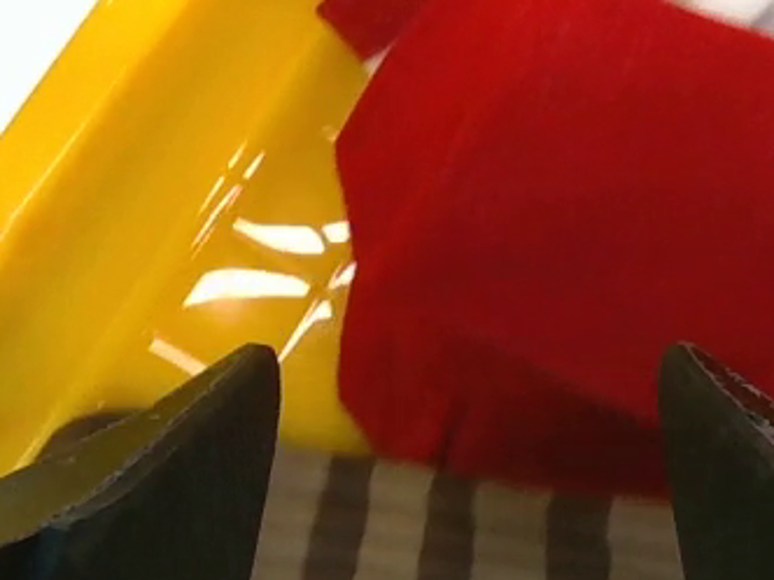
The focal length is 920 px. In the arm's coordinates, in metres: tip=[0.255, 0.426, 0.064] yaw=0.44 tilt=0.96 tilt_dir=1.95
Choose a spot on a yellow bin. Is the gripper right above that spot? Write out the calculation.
Yellow bin: pixel (150, 224)
Where the gripper would land: (455, 366)
Error right in the image ≈ -0.057 m
Error up in the image ≈ 0.026 m
Image right, in the arm's axes = (cos(yaw), sin(yaw)) = (cos(0.44), sin(0.44)) = (0.905, 0.426)
Image up, in the arm's axes = (-sin(yaw), cos(yaw)) = (-0.426, 0.905)
Move = error right * image right + error up * image up = -0.057 * (0.905, 0.426) + 0.026 * (-0.426, 0.905) = (-0.063, -0.001) m
New position = tip + move = (0.255, 0.426) + (-0.063, -0.001) = (0.192, 0.425) m
Distance to move = sqrt((-0.063)^2 + (-0.001)^2) = 0.063 m
Lined up (within 0.02 m)? 0.063 >= 0.02, so no
